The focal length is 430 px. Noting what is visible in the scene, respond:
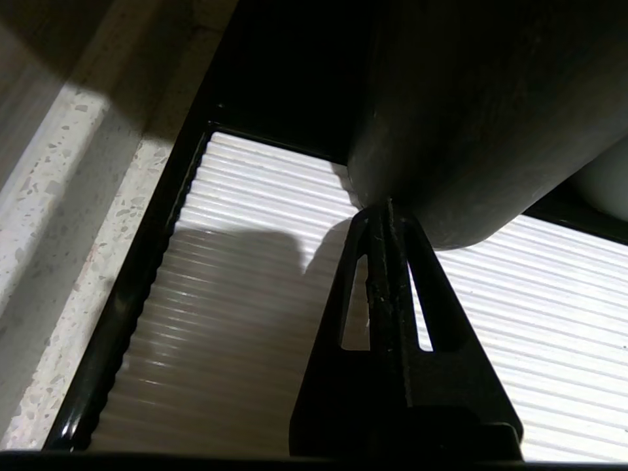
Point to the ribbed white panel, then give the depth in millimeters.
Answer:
(582,327), 146 millimeters

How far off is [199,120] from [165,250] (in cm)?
5.0

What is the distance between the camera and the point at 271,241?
0.14 m

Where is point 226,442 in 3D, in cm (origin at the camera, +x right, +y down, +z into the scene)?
(-2.4, 5.8, 12.1)

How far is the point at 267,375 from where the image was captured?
0.424ft

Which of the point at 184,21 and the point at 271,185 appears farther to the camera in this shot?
the point at 184,21

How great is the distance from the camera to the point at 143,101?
0.635 feet

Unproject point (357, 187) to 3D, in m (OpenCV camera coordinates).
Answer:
(0.015, -0.017, 0.149)

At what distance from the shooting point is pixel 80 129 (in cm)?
16.1

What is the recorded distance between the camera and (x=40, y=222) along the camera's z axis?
0.486ft

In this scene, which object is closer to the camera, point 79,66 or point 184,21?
point 79,66

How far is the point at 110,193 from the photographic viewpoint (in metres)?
0.18

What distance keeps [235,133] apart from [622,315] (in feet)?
0.52

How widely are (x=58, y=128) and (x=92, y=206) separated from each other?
1.23 inches

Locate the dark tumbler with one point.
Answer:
(485, 118)

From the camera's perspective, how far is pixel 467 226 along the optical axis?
129 millimetres

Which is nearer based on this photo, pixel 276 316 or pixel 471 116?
pixel 471 116

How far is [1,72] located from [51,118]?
2.2 centimetres

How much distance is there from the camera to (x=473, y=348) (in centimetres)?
8.0
